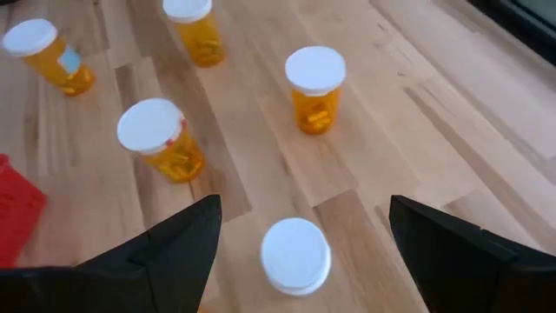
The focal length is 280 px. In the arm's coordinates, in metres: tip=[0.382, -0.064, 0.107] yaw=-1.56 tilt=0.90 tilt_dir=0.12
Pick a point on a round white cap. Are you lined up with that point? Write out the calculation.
Round white cap: at (31, 35)
Going straight down, the gripper lands at: (315, 236)
Offset right in the picture: about -0.254 m
Offset up in the picture: about 0.193 m
Picture right, in the arm's axes = (cos(yaw), sin(yaw)) = (cos(-1.56), sin(-1.56)) = (0.011, -1.000)
Picture up, in the arm's axes = (-sin(yaw), cos(yaw)) = (1.000, 0.011)
Move = offset right * picture right + offset up * picture up = -0.254 * (0.011, -1.000) + 0.193 * (1.000, 0.011) = (0.190, 0.256) m
New position = tip + move = (0.382, -0.064) + (0.190, 0.256) = (0.572, 0.192) m
Length of the move = sqrt(0.190^2 + 0.256^2) = 0.319 m
Lined up (within 0.02 m)? 0.319 >= 0.02, so no
